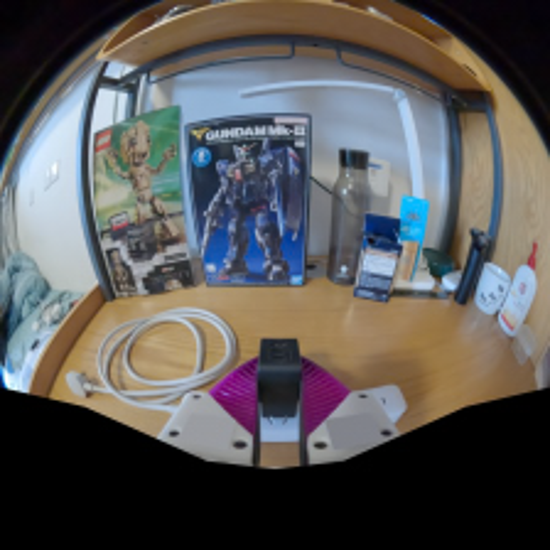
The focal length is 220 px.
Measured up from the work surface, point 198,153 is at 10 inches.
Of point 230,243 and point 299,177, point 230,243 is lower.
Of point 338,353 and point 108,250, point 338,353 is lower.
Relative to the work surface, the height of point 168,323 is 0 inches.
